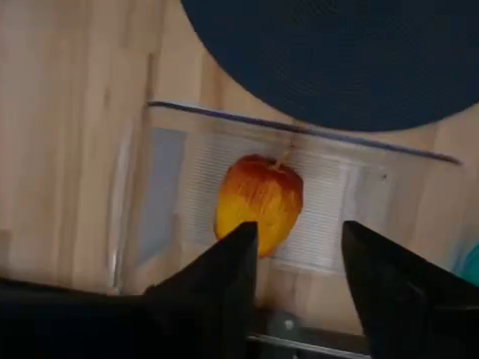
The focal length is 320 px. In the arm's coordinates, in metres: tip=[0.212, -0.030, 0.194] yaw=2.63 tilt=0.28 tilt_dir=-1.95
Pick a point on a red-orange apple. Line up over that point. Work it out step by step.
Red-orange apple: pixel (259, 200)
Spot straight below the gripper: (296, 192)
Error right in the image: about -0.029 m
Error up in the image: about -0.006 m
Image right, in the arm's axes = (cos(yaw), sin(yaw)) = (cos(2.63), sin(2.63)) = (-0.872, 0.490)
Image up, in the arm's axes = (-sin(yaw), cos(yaw)) = (-0.490, -0.872)
Move = error right * image right + error up * image up = -0.029 * (-0.872, 0.490) + (-0.006) * (-0.490, -0.872) = (0.028, -0.009) m
Target = tip + move = (0.212, -0.030) + (0.028, -0.009) = (0.240, -0.039) m
Length of the move = sqrt(0.028^2 + (-0.009)^2) = 0.029 m
Already lined up (within 0.02 m)? 0.029 >= 0.02, so no
